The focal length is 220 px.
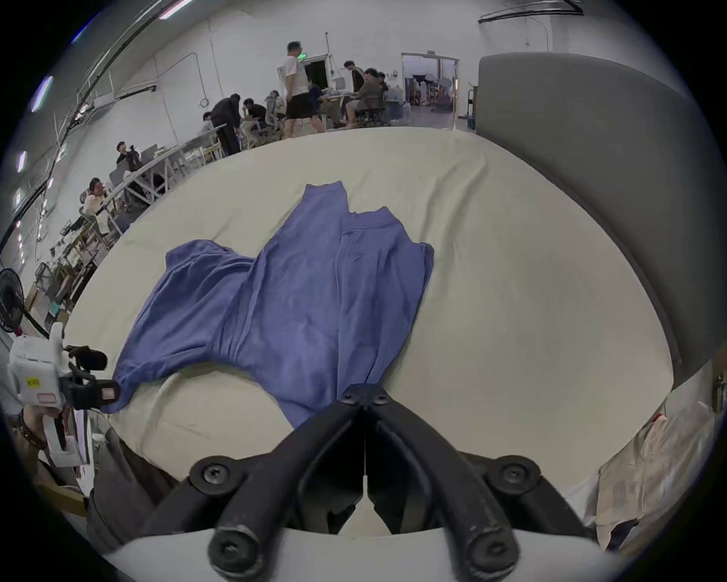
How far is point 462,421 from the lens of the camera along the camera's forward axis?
0.154m

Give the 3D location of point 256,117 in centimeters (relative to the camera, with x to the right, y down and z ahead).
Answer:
(-212.3, -343.5, 298.3)

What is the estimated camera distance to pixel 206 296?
0.262 metres

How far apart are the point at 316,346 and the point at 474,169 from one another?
0.613 m

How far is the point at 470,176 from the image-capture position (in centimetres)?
46.0

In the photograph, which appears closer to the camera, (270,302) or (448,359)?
(448,359)

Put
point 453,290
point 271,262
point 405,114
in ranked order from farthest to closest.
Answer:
point 405,114
point 271,262
point 453,290

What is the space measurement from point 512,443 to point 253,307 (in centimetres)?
31.3

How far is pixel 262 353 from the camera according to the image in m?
0.203

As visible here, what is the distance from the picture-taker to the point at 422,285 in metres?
0.249

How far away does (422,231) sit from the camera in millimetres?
316

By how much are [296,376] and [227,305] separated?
0.138m

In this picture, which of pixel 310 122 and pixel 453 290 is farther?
pixel 310 122

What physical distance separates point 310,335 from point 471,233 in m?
0.281

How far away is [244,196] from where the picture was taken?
19.59 inches

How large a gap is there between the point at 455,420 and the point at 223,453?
0.222m

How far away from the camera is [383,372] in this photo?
0.186 metres

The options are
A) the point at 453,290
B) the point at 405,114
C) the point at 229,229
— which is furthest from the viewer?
the point at 405,114

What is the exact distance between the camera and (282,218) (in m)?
0.381

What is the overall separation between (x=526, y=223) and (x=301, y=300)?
0.418 m

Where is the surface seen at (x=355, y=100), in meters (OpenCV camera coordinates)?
(-0.144, -3.344, 2.817)

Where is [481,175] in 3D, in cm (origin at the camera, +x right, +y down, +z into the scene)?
(31.7, -30.9, 46.7)

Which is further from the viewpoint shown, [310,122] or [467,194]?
[310,122]
